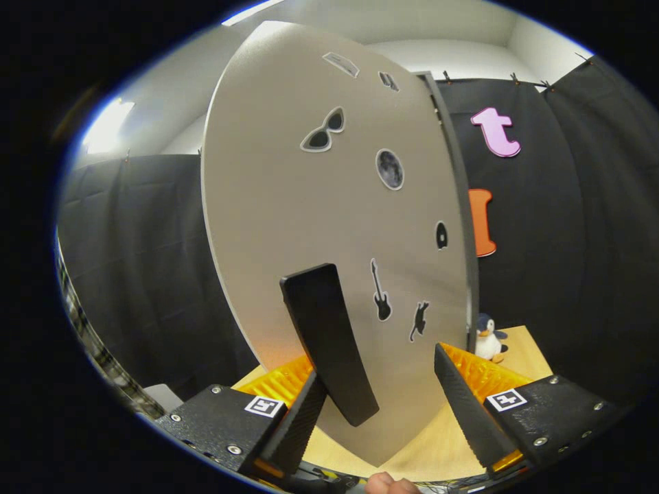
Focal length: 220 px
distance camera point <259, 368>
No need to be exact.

794 mm

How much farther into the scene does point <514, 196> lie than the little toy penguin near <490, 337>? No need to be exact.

115 mm

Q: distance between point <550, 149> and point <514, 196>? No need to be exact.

329 mm

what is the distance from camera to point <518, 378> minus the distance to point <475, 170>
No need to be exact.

-591 mm

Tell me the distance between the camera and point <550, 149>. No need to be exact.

468 mm

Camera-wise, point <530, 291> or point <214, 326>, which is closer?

point <530, 291>

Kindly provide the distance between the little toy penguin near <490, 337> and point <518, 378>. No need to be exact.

602 mm

